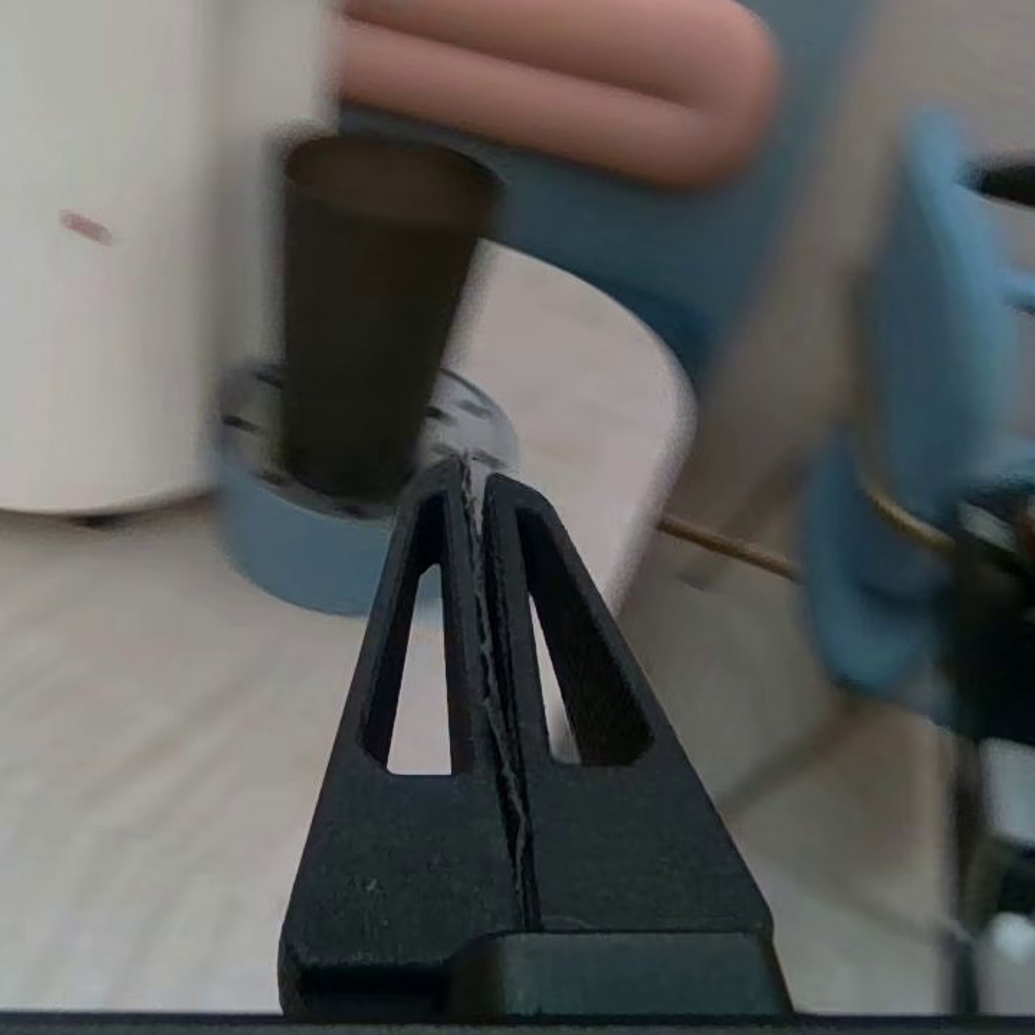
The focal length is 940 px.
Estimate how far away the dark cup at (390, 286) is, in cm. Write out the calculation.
Physical size ≈ 13.0 cm
Edge pixels: (386, 501), (393, 139)
Size in pixels = √((393 - 386)² + (501 - 139)²) = 362 px
Depth = focal length · physical size / size in pixels = 940 · 13.0 / 362 = 33.8 cm
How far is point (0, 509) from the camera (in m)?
0.38
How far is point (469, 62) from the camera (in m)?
1.17
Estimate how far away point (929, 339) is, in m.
0.73
